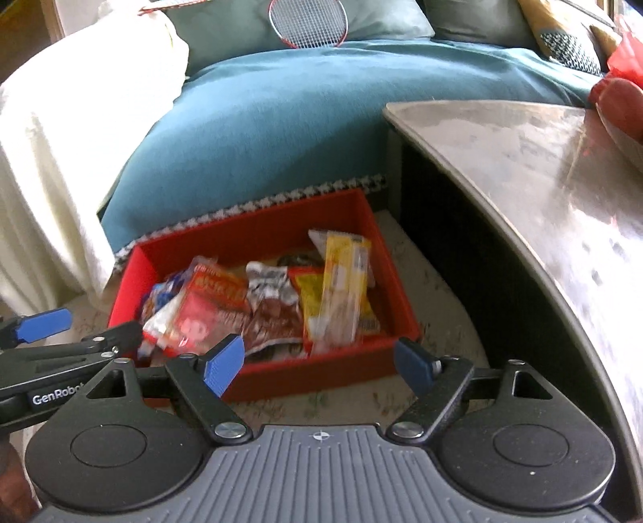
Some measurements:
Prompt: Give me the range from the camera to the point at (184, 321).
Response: Around 0.241 m

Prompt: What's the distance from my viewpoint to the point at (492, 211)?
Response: Around 0.166 m

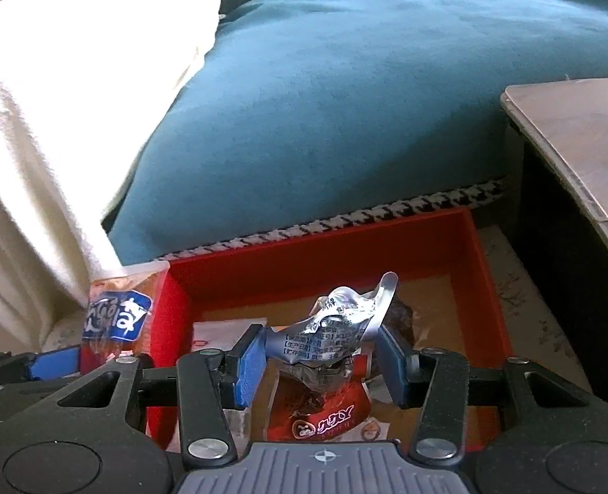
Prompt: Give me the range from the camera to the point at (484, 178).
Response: Around 0.298 m

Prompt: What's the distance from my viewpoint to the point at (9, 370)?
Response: Around 0.175 m

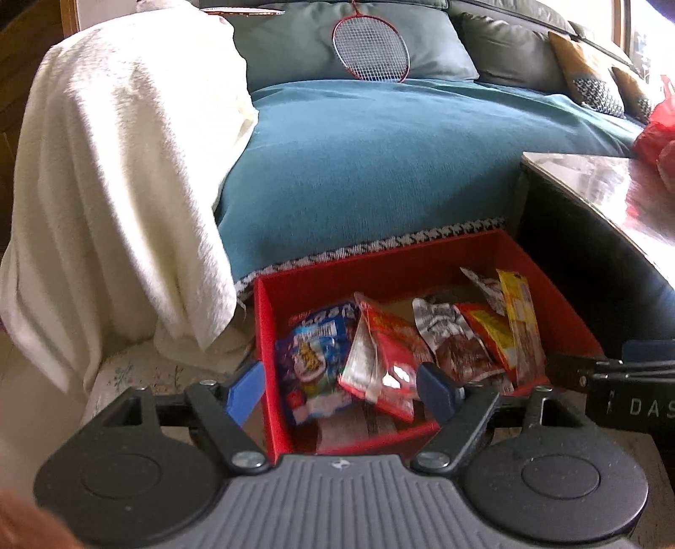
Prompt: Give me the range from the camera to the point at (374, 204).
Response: Around 0.290 m

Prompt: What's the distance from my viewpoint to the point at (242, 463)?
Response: Around 0.058 m

